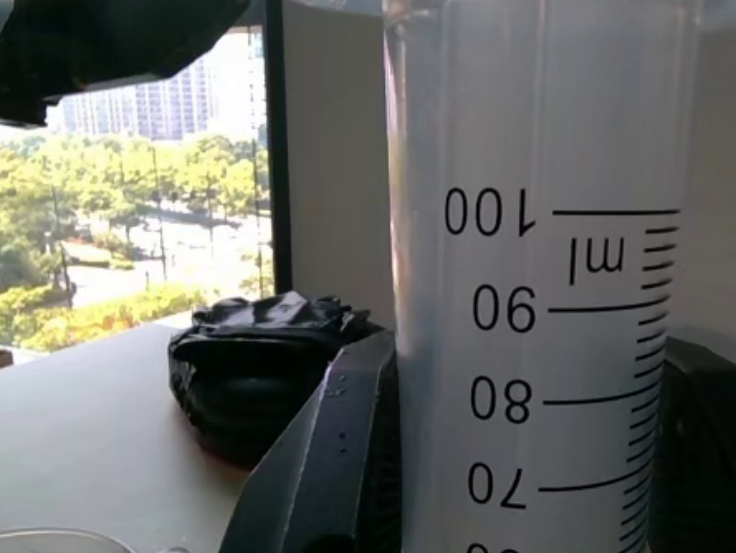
How far off is the spot at pixel column 659, row 43 from whoever took this picture? Use a full sentence.
The spot at pixel column 659, row 43 appears at a camera distance of 65 millimetres.
Estimate, in the real 3D scene, the distance from the spot at pixel column 407, row 426 to the spot at pixel column 607, row 278. Reply in plain English.
Straight-line distance, the spot at pixel column 407, row 426 to the spot at pixel column 607, row 278: 28 millimetres.
I'm wondering how far the spot at pixel column 462, row 217 is from the spot at pixel column 654, row 346. Use a full sentence.
In the real scene, the spot at pixel column 654, row 346 and the spot at pixel column 462, row 217 are separated by 26 millimetres, point to point.
If I drew a straight line from the spot at pixel column 659, row 43 to the spot at pixel column 652, row 50, how long would it be? Use a full sentence.
The straight-line distance between the spot at pixel column 659, row 43 and the spot at pixel column 652, row 50 is 1 millimetre.
